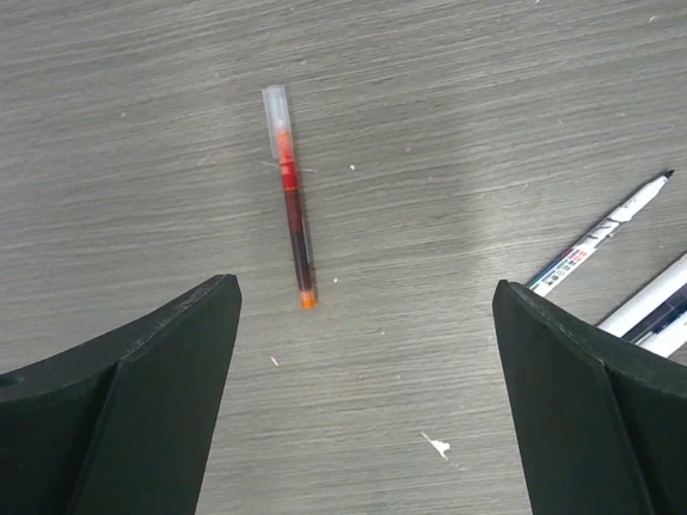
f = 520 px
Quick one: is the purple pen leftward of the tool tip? no
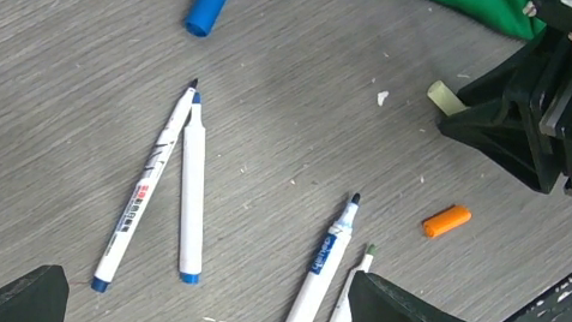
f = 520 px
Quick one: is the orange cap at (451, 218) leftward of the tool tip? no
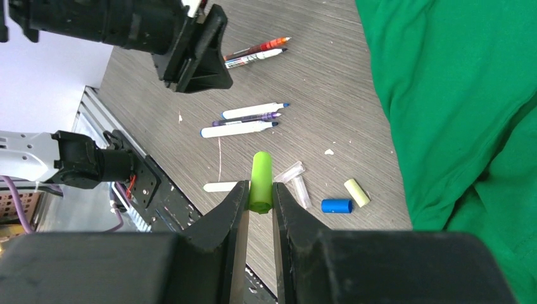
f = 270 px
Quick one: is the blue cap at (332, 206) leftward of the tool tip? no
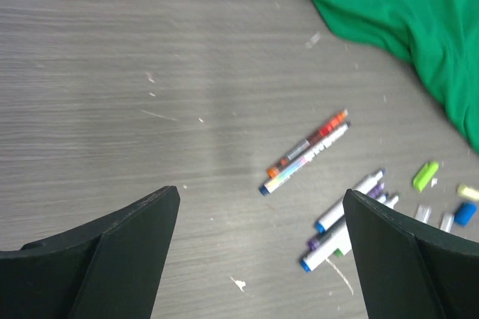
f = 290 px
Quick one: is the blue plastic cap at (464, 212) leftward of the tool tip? no
